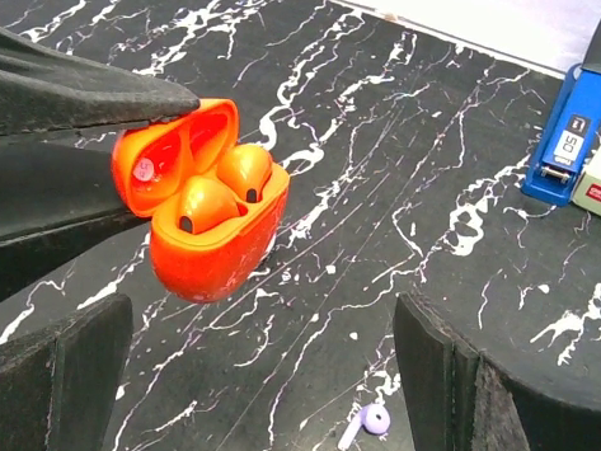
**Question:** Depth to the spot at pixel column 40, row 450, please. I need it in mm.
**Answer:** 88 millimeters

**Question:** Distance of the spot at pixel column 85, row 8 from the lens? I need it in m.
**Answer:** 0.52 meters

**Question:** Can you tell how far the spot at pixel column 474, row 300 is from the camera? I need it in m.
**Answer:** 0.32 meters

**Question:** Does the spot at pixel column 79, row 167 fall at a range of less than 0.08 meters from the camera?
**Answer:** no

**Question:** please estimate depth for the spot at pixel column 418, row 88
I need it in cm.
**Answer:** 43 centimeters

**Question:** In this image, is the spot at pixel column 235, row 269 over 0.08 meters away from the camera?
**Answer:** yes

